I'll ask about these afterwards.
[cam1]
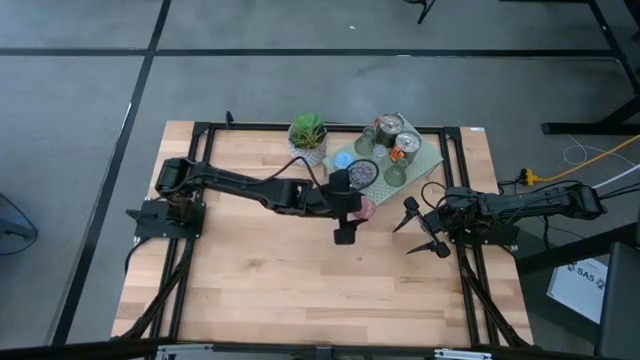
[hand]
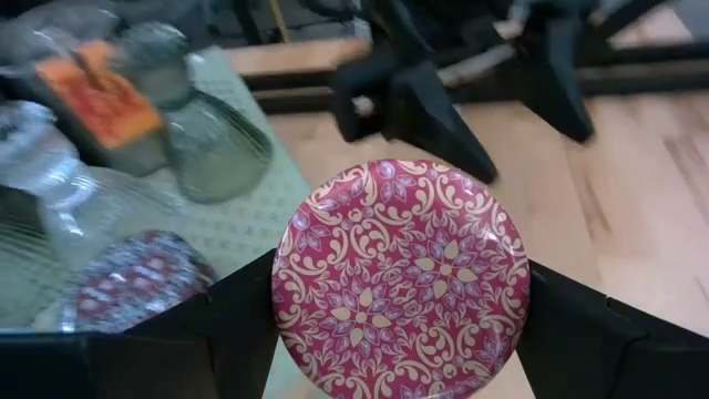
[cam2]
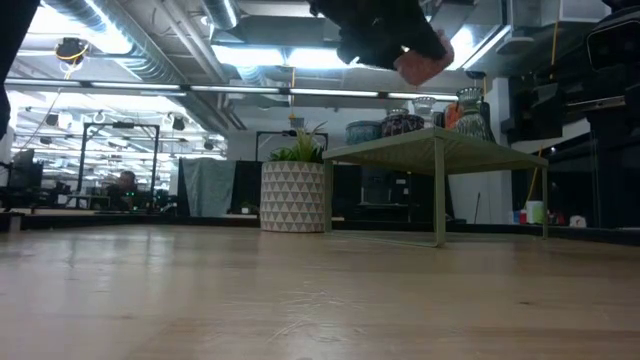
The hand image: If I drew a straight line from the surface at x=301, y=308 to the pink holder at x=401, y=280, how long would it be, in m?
0.024m.
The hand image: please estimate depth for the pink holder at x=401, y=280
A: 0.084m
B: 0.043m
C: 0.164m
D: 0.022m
A
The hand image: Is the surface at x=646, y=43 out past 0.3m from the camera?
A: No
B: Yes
B
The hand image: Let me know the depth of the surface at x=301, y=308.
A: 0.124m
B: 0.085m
B
